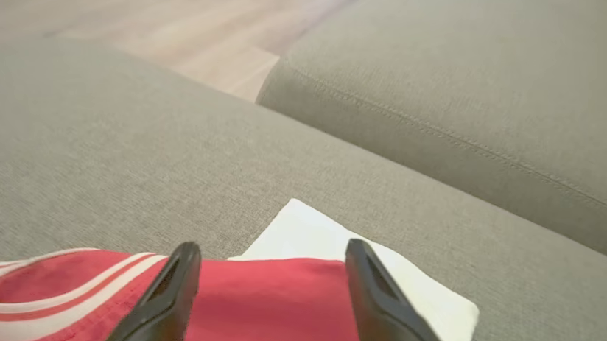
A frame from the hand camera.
What's the as-the-crow-flies distance from the point at 559,31 to the point at 390,48? (in centimetres)
Answer: 37.1
Looking at this photo, is the point at 69,51 or the point at 559,31 farther from where the picture was taken?
Answer: point at 559,31
So which is further, the point at 390,48 or the point at 54,197?
Answer: point at 390,48
Has the point at 440,170 got more than 90 cm of space between it and the camera?
Answer: no
how far is it the point at 54,197 to the point at 48,202
(in centimetres)
Answer: 0.5
